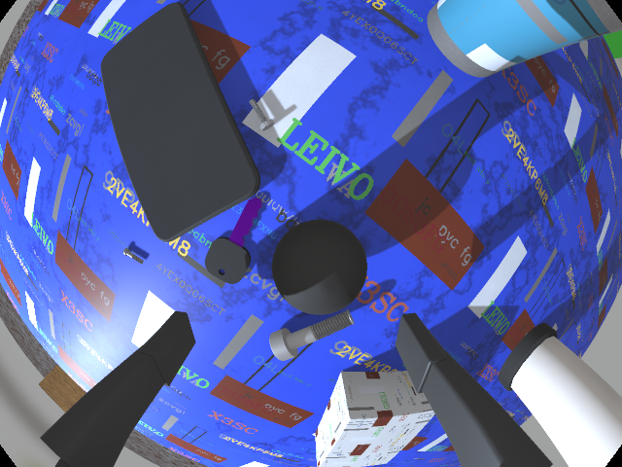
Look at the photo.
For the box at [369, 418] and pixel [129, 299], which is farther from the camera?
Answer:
pixel [129, 299]
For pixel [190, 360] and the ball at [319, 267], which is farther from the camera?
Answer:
pixel [190, 360]
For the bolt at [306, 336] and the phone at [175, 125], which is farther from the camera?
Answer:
bolt
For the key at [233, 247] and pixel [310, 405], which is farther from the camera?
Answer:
pixel [310, 405]
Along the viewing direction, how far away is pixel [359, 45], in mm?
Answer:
98
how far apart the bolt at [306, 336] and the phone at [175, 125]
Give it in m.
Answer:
0.135
